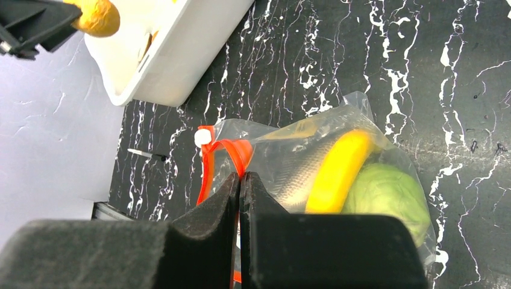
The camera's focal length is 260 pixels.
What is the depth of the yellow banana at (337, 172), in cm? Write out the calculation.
True size ≈ 3.6 cm
Opposite edges: (321, 164), (354, 181)
Size in the image = sqrt((354 - 321)^2 + (181 - 164)^2) = 37 px
Depth = focal length * true size / size in the image = 260 * 3.6 / 37 = 25.3 cm
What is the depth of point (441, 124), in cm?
31.0
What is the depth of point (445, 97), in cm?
31.1
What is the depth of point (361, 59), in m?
0.376
